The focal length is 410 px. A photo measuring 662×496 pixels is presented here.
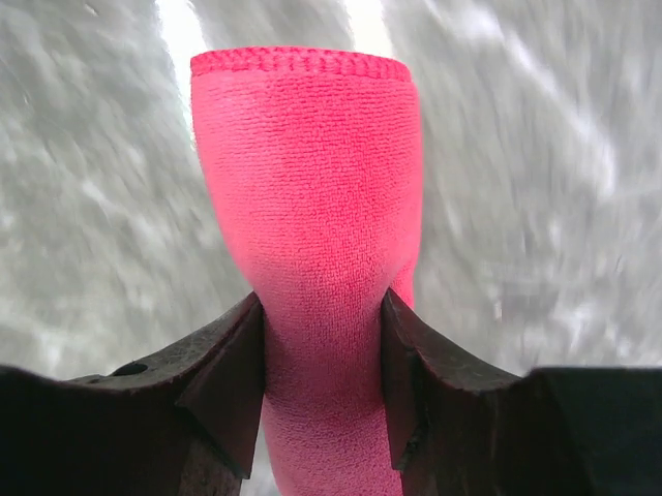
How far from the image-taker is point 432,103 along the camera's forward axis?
0.165m

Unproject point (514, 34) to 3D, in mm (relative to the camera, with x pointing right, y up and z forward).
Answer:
(69, 84, 159)

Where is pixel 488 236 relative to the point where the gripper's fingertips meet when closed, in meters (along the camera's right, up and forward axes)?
(0.071, 0.023, 0.029)

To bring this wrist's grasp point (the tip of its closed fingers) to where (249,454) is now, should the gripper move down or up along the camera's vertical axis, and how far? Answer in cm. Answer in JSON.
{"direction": "down", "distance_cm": 4.1}

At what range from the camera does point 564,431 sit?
0.033m

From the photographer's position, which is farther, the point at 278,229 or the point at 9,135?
the point at 9,135

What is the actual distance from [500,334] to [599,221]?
0.067 metres

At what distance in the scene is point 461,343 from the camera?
191mm

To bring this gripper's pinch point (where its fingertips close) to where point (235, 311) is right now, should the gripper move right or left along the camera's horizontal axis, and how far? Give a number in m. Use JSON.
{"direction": "left", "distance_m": 0.025}

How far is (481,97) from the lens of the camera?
16.4 cm

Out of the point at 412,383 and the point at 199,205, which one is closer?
the point at 412,383

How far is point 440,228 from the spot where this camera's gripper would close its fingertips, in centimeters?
6.2

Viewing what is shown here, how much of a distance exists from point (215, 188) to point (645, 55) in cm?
17.7

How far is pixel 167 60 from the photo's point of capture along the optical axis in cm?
15.8

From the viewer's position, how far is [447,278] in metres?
0.183

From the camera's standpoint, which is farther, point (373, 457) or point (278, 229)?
point (373, 457)

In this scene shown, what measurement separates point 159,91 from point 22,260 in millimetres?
97

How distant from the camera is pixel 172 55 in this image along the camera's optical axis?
15.7 centimetres

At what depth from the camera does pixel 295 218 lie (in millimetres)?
107

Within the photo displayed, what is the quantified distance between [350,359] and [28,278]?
0.499 ft

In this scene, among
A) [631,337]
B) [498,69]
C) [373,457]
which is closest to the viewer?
[373,457]

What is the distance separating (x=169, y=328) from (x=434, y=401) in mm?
153

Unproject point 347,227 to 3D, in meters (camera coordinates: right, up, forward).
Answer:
(0.002, 0.005, 0.111)

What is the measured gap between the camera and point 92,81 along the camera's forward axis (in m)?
0.159

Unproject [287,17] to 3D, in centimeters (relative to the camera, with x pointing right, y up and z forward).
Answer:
(-2.0, 8.8, 15.5)

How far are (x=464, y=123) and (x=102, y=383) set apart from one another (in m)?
0.154

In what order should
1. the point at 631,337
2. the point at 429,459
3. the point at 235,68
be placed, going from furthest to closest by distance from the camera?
1. the point at 631,337
2. the point at 235,68
3. the point at 429,459
